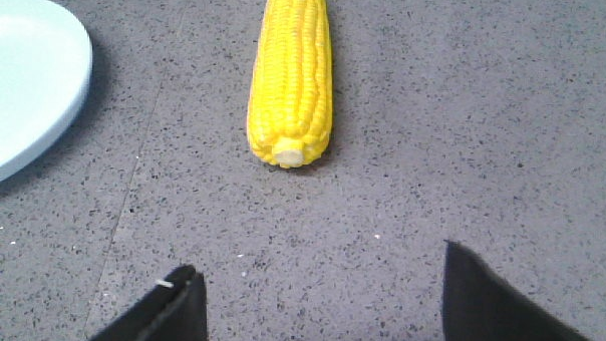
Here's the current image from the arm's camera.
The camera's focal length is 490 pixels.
* **finger-to-plate seen at 45,44 gap:** 336 millimeters
* **the corn seen at 291,96 target offset from fingertips:** left by 19 millimeters; up by 8 millimeters; forward by 176 millimeters
